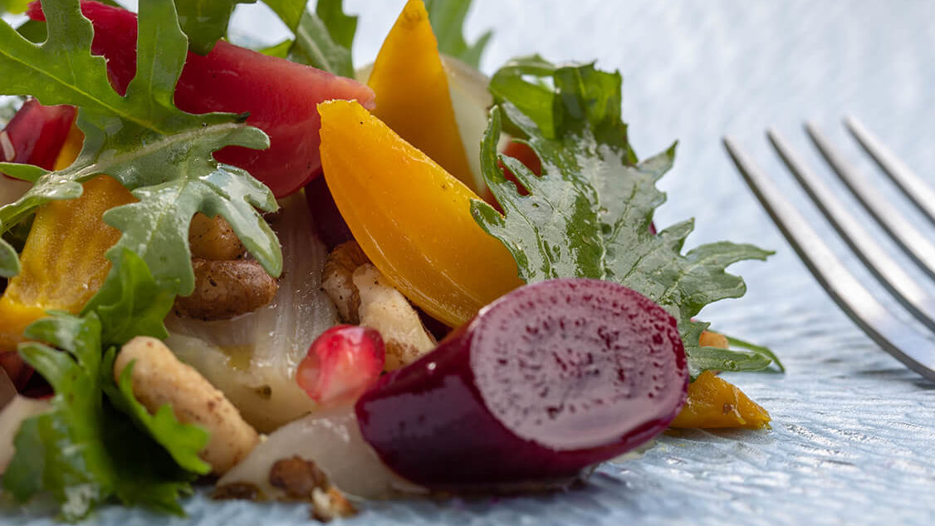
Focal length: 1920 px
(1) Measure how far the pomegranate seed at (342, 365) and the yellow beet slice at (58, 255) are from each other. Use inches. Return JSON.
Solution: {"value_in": 1.5}
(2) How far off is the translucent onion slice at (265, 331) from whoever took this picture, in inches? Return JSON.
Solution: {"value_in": 9.6}
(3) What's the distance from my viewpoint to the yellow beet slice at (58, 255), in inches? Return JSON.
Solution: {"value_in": 9.3}
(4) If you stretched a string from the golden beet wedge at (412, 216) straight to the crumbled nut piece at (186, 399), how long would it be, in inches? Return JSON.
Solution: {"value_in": 1.7}
